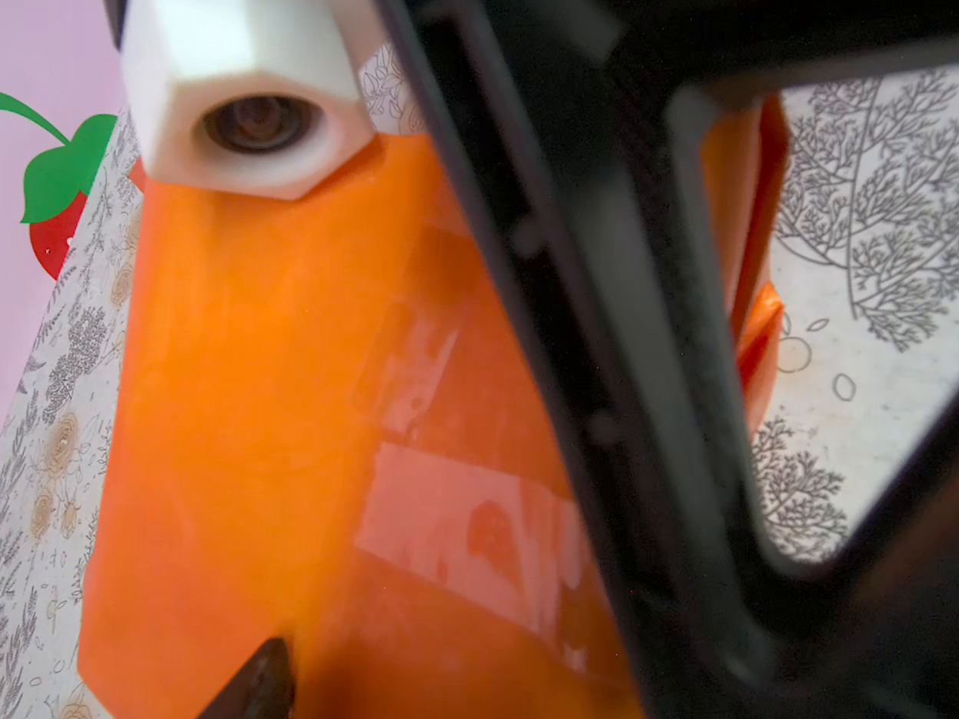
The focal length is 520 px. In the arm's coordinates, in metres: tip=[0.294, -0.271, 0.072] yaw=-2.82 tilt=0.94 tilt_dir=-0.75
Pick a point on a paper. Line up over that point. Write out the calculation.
Paper: at (265, 380)
Going straight down, the gripper lands at: (465, 669)
Offset right in the picture ≈ -0.037 m
Offset up in the picture ≈ 0.052 m
Picture right, in the arm's axes = (cos(yaw), sin(yaw)) = (cos(-2.82), sin(-2.82)) = (-0.949, -0.316)
Picture up, in the arm's axes = (-sin(yaw), cos(yaw)) = (0.316, -0.949)
Move = offset right × picture right + offset up × picture up = -0.037 × (-0.949, -0.316) + 0.052 × (0.316, -0.949) = (0.052, -0.038) m
Goal = tip + move = (0.294, -0.271) + (0.052, -0.038) = (0.346, -0.309) m
Length of the move = √(0.052² + (-0.038)²) = 0.064 m
Lined up before moving (within 0.02 m)? 0.064 ≥ 0.02, so no
